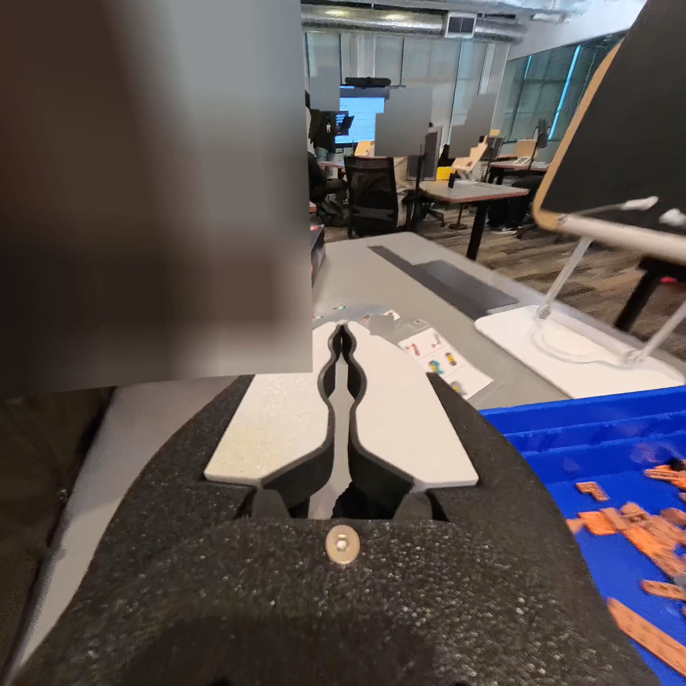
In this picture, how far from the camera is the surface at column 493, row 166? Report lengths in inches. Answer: 169.7 in
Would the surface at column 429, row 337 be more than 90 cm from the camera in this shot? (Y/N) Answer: N
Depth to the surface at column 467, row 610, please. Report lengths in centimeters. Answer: 4.3 cm
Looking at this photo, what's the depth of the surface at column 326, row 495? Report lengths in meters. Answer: 0.271 m
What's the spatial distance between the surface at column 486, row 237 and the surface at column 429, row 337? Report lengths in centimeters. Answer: 380.7 cm
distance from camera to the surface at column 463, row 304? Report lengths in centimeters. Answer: 55.8 cm
